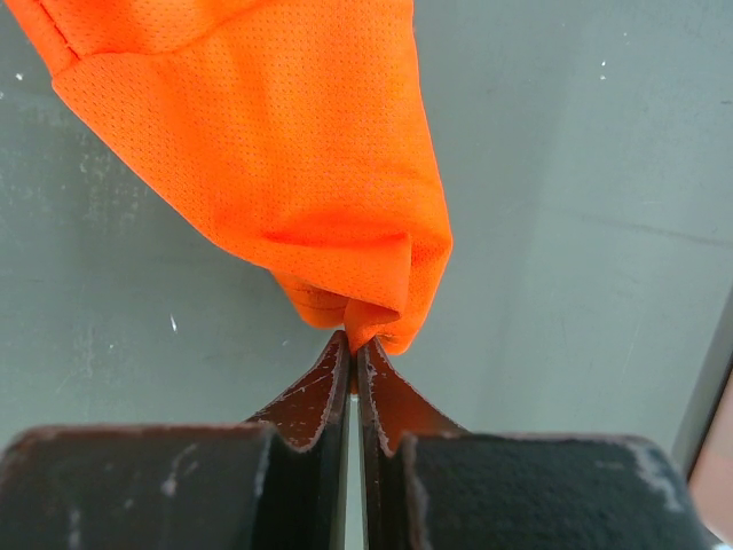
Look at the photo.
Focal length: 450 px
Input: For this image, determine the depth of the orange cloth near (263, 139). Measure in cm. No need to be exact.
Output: 12 cm
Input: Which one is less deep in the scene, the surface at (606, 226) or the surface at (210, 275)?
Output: the surface at (210, 275)
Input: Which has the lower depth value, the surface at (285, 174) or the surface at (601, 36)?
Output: the surface at (285, 174)
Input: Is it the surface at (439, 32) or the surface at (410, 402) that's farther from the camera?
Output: the surface at (439, 32)
